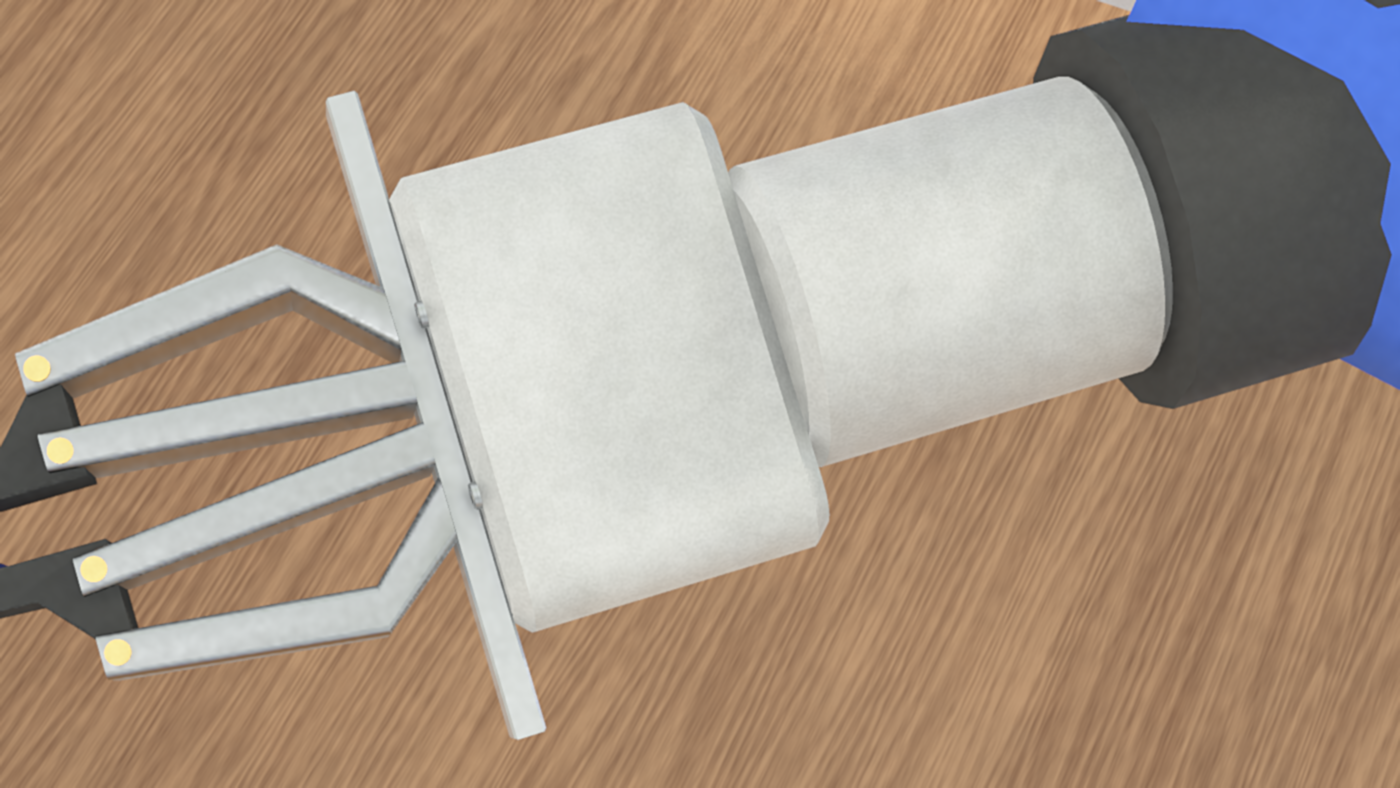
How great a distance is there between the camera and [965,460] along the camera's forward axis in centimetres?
139.0

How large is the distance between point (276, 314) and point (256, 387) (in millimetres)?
983

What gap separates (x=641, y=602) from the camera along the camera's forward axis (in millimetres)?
1347

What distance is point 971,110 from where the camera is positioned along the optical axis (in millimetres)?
464

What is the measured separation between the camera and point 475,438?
444 millimetres

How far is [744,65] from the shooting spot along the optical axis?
1.551 metres

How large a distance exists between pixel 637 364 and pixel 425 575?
5.3 centimetres

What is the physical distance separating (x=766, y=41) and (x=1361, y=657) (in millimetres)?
533

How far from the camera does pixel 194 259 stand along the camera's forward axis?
4.855 ft

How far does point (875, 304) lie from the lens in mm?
442

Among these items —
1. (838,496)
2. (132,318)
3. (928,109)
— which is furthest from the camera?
(928,109)

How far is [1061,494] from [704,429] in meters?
0.951

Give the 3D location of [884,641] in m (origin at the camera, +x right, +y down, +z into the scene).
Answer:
(0.099, 0.132, 1.330)

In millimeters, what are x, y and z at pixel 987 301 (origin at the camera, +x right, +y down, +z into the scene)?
(52, -17, 446)

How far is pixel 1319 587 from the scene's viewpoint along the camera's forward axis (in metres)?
1.341

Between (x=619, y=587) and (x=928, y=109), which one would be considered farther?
(x=928, y=109)

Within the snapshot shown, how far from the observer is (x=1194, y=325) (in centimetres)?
45.4

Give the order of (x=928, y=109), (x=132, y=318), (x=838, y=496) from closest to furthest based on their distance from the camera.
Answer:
(x=132, y=318) → (x=838, y=496) → (x=928, y=109)

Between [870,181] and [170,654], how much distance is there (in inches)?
5.89

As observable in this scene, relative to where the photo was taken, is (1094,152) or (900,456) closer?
(1094,152)

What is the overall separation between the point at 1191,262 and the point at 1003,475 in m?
0.944

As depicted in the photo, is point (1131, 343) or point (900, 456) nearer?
point (1131, 343)

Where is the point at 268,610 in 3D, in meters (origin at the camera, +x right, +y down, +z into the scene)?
(-0.076, 0.038, 0.436)
